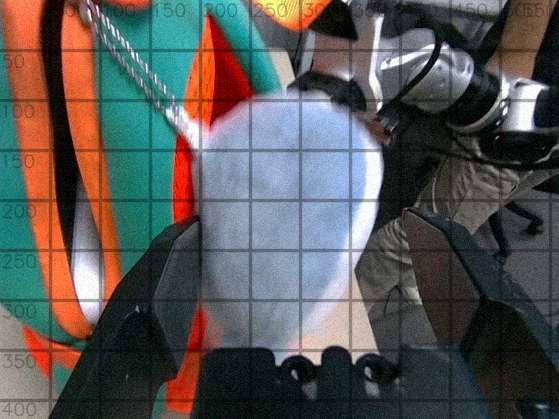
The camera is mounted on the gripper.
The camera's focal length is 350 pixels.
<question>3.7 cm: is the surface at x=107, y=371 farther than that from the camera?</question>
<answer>yes</answer>
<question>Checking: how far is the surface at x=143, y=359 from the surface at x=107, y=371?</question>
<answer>1.4 cm</answer>
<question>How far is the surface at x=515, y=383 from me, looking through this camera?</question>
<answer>7.3 cm</answer>
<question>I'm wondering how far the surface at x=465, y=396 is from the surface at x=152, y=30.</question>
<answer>12.2 cm</answer>
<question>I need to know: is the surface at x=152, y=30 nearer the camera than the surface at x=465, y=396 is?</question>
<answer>no</answer>
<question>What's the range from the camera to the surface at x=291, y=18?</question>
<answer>15.9 cm</answer>
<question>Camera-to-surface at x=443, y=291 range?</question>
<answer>9.6 cm</answer>
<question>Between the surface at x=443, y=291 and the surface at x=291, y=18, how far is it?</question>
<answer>13.4 cm</answer>
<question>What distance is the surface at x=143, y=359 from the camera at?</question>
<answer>8.0 cm</answer>
